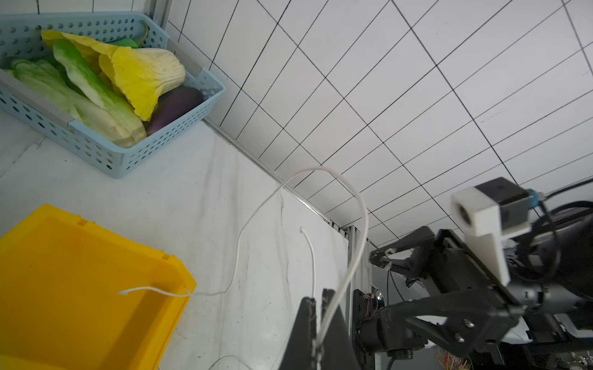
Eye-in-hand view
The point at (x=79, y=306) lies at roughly 10.0 in from the camera.
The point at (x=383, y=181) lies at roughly 22.3 in from the camera.
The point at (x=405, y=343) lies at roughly 15.8 in from the camera.
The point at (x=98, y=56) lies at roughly 13.3 in from the camera.
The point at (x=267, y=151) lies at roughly 23.4 in from the camera.
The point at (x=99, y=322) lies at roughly 10.2 in from the camera.
